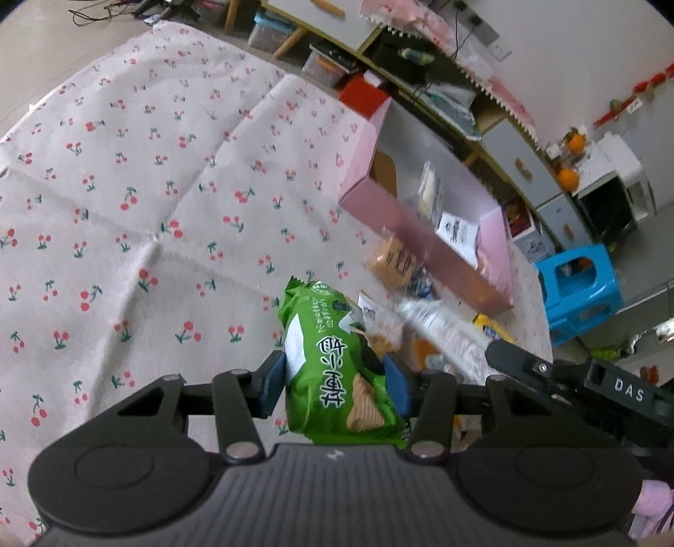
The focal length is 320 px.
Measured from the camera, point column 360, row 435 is 0.12 meters away.
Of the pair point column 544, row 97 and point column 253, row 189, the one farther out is point column 544, row 97.
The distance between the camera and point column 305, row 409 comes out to 0.12 meters.
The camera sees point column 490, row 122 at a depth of 0.94 meters.
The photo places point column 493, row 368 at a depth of 0.16 meters.
